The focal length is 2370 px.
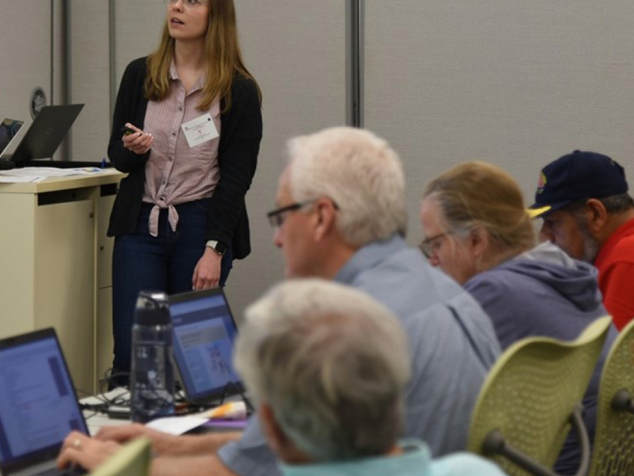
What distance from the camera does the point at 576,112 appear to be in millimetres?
11412

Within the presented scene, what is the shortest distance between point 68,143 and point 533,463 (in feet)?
28.5

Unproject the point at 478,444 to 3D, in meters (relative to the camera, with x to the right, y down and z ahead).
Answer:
(0.25, 0.32, 3.72)

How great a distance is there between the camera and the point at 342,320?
255cm

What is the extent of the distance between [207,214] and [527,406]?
15.3 ft

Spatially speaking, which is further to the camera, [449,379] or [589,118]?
[589,118]

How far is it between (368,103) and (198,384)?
20.7 ft

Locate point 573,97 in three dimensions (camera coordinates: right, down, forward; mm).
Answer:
(1237, -678, 11396)

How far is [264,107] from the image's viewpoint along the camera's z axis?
39.1 feet

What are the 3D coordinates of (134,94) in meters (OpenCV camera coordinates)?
(-0.67, -0.53, 8.68)

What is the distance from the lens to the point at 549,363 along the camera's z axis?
4033 mm

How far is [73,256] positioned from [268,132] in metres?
3.47

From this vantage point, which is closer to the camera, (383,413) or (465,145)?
(383,413)

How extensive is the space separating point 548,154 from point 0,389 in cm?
735

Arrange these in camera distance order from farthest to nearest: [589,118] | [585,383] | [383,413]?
1. [589,118]
2. [585,383]
3. [383,413]

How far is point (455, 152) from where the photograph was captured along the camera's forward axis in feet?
38.2

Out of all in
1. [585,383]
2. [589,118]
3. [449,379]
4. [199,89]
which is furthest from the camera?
[589,118]

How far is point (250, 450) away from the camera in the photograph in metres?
4.00

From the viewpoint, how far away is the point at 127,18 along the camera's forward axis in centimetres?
1214

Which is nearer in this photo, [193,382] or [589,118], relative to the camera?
[193,382]

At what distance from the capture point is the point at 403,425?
262 cm

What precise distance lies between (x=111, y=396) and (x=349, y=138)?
1.55 metres

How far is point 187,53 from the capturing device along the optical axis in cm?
869
